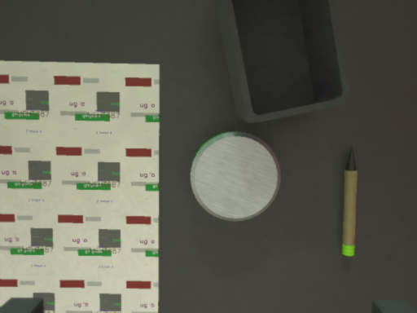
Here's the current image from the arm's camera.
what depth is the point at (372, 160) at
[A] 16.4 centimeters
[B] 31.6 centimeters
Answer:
B
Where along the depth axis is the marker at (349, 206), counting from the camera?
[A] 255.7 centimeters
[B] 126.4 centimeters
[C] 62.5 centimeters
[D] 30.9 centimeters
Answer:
D
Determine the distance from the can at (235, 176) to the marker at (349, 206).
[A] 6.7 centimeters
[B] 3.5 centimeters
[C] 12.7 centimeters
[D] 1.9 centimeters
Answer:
C
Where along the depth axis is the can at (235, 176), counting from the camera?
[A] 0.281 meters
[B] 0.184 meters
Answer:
A
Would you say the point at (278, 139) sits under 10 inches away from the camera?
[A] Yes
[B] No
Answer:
B
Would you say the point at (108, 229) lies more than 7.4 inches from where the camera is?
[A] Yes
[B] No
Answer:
A
